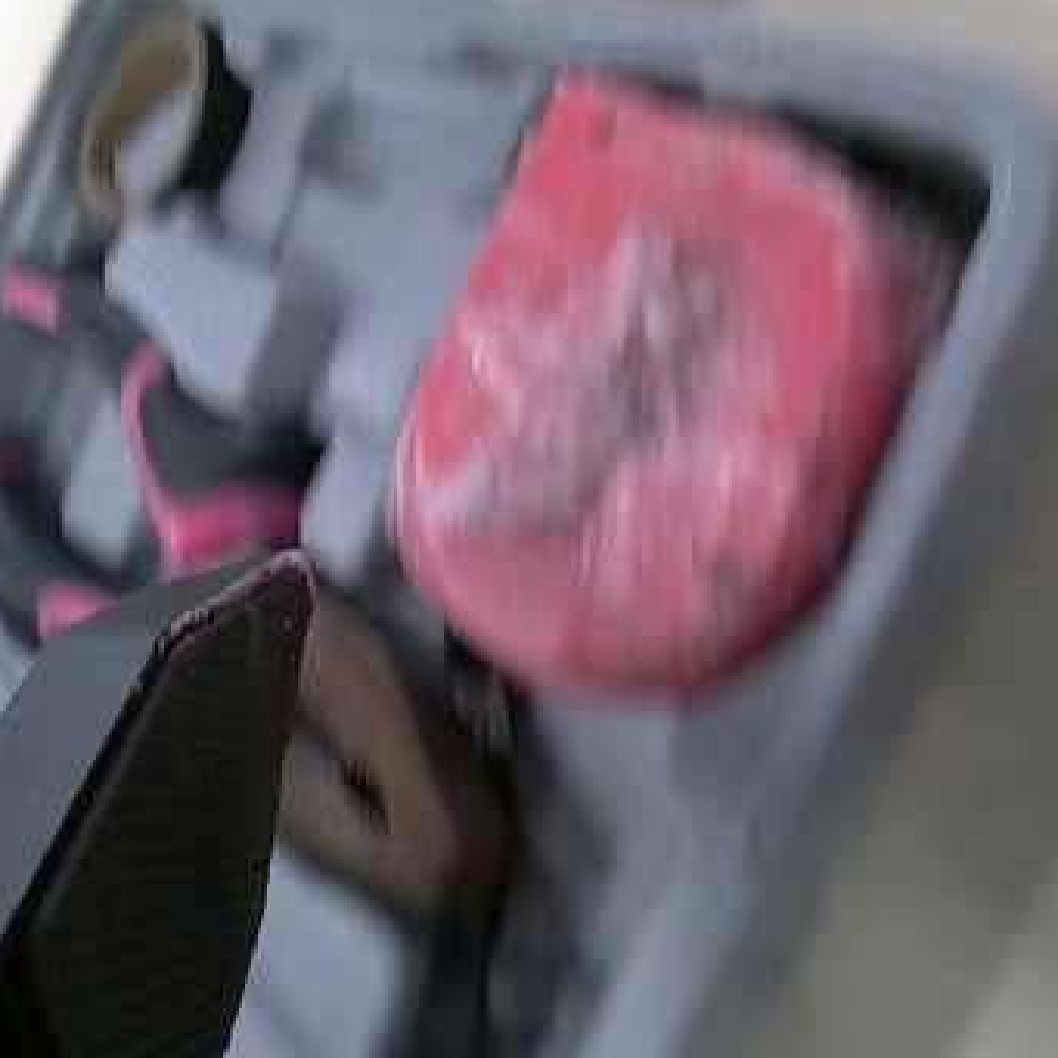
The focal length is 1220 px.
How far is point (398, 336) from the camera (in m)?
0.146
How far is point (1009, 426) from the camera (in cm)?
9.7
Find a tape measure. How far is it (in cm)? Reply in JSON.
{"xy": [668, 380], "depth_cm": 10.7}
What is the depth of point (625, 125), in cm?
12.1
